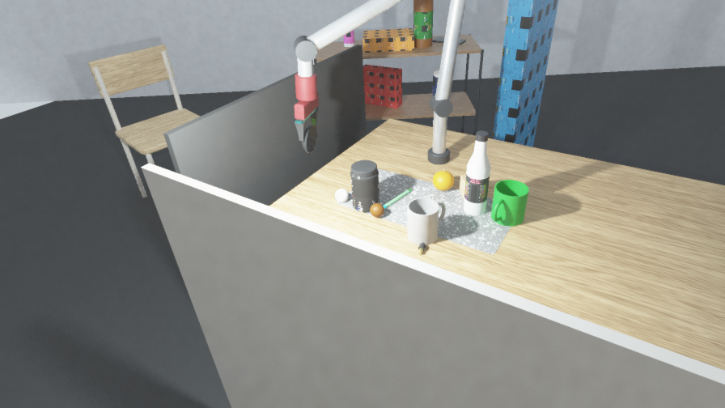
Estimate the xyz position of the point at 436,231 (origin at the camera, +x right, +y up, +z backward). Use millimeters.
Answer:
(187, -70, -1129)

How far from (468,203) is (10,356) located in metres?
1.95

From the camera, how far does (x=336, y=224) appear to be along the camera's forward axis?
1.23m

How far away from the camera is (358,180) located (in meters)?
1.20

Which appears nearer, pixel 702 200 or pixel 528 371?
pixel 528 371

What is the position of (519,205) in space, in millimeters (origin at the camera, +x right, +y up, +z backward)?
(401, -3, -1141)

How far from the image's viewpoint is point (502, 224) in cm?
118.0

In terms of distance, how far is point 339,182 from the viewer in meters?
1.41

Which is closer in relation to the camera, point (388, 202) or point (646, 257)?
point (646, 257)

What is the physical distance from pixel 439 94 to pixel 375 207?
41.8 centimetres

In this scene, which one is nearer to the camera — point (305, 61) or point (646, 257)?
point (646, 257)

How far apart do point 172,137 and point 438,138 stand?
783 millimetres

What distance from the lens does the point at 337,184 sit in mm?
1399

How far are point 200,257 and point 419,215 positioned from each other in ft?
1.70

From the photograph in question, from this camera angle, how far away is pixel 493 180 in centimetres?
137.3

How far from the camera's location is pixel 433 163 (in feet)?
4.84

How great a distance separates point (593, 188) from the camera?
4.285 feet
